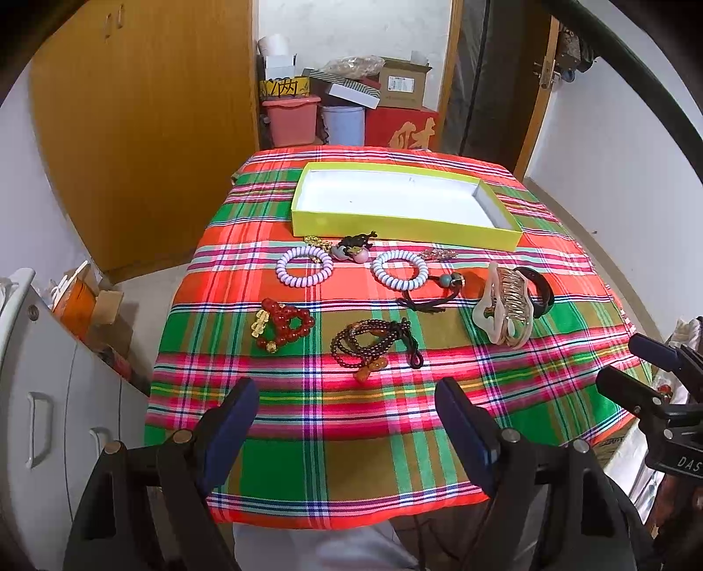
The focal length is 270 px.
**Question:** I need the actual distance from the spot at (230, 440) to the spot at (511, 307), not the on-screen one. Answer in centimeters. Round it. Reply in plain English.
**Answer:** Approximately 21 cm.

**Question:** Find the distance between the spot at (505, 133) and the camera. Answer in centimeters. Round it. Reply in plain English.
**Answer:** I'd say 153 cm.

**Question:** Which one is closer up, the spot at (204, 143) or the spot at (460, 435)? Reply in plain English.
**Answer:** Looks like the spot at (460, 435).

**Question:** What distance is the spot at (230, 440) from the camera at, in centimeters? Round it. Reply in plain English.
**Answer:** Looks like 8 cm.

